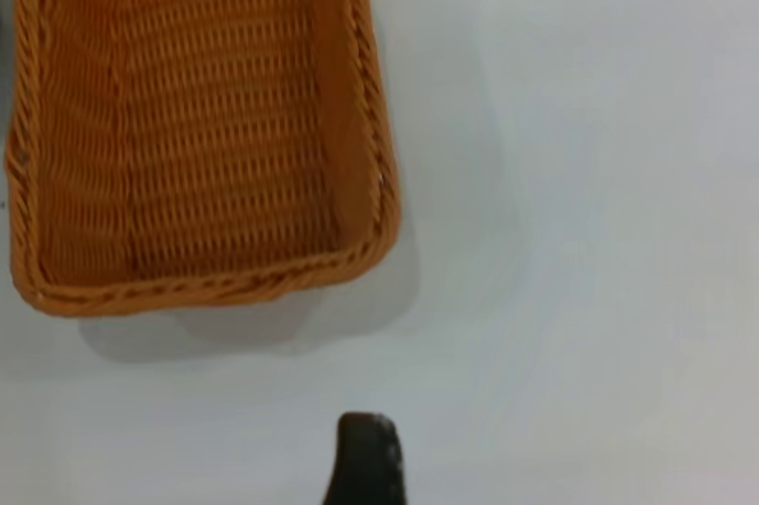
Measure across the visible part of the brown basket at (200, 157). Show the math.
Actual size ≈ 20.1 cm
Opposite edges: (17, 87), (378, 66)
Apparent size = √((378 - 17)² + (87 - 66)²) = 362 px
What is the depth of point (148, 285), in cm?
44.9
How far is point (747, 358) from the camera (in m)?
0.474
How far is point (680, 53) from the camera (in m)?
0.544
